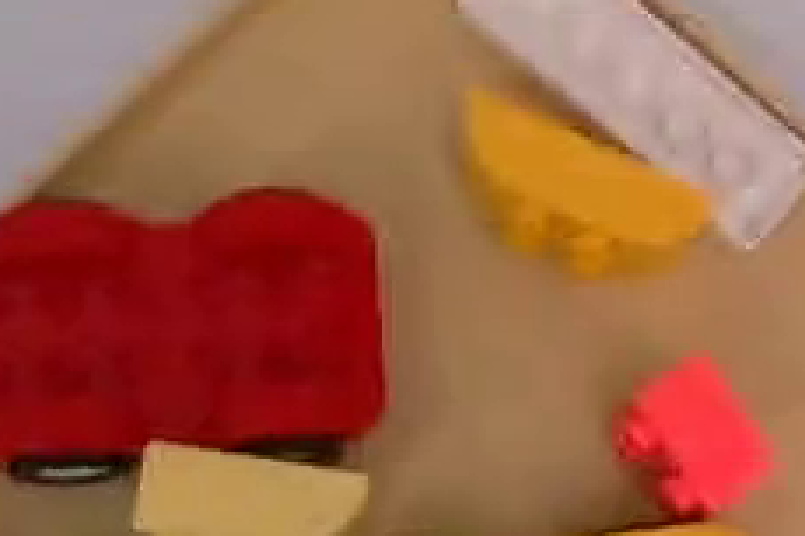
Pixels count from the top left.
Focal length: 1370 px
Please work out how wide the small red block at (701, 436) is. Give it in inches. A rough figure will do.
1 inch wide.
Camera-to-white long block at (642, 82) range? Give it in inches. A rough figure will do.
14 inches.
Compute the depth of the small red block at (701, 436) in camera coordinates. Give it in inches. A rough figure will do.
I'd estimate 12 inches.
